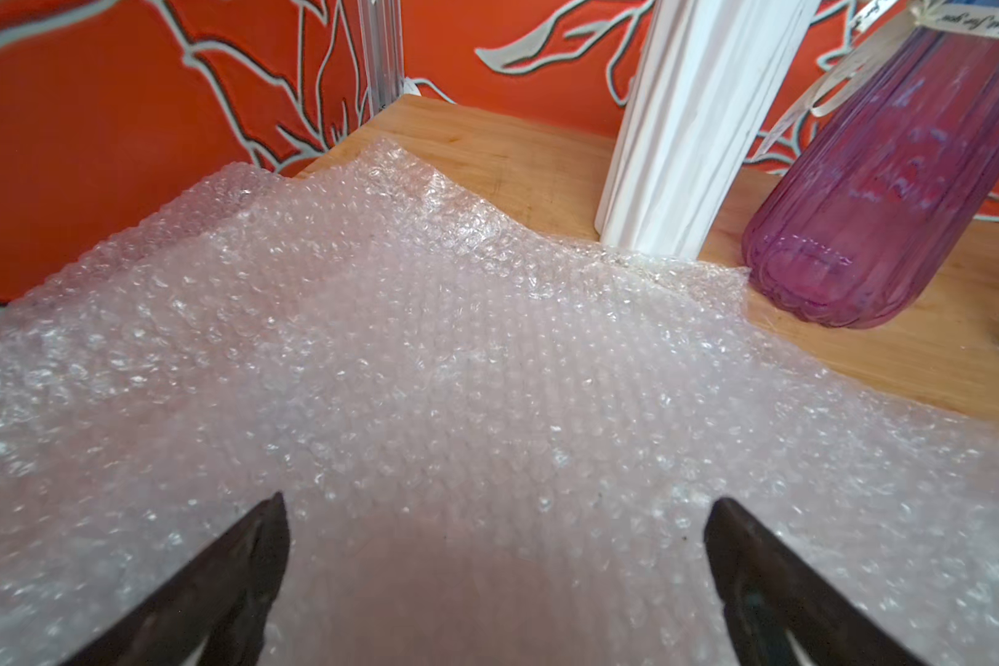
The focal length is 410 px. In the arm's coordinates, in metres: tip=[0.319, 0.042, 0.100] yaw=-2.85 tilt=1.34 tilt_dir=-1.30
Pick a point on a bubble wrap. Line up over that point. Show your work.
Bubble wrap: at (498, 400)
Spot straight below the gripper: (481, 614)
Error right in the image: about 0.006 m
Error up in the image: about 0.078 m
Image right, in the arm's axes = (cos(yaw), sin(yaw)) = (cos(-2.85), sin(-2.85)) = (-0.958, -0.287)
Image up, in the arm's axes = (-sin(yaw), cos(yaw)) = (0.287, -0.958)
Move = error right * image right + error up * image up = 0.006 * (-0.958, -0.287) + 0.078 * (0.287, -0.958) = (0.017, -0.076) m
Target = tip + move = (0.319, 0.042) + (0.017, -0.076) = (0.336, -0.034) m
Length of the move = sqrt(0.017^2 + (-0.076)^2) = 0.078 m
Lined up to begin with (within 0.02 m)? 0.078 >= 0.02, so no
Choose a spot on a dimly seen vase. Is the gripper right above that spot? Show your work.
Dimly seen vase: at (851, 236)
Spot straight below the gripper: (481, 614)
Error right in the image: about 0.208 m
Error up in the image: about 0.160 m
Image right, in the arm's axes = (cos(yaw), sin(yaw)) = (cos(-2.85), sin(-2.85)) = (-0.958, -0.287)
Image up, in the arm's axes = (-sin(yaw), cos(yaw)) = (0.287, -0.958)
Move = error right * image right + error up * image up = 0.208 * (-0.958, -0.287) + 0.160 * (0.287, -0.958) = (-0.153, -0.213) m
Target = tip + move = (0.319, 0.042) + (-0.153, -0.213) = (0.166, -0.171) m
Length of the move = sqrt((-0.153)^2 + (-0.213)^2) = 0.262 m
Lined up (within 0.02 m)? 0.262 >= 0.02, so no
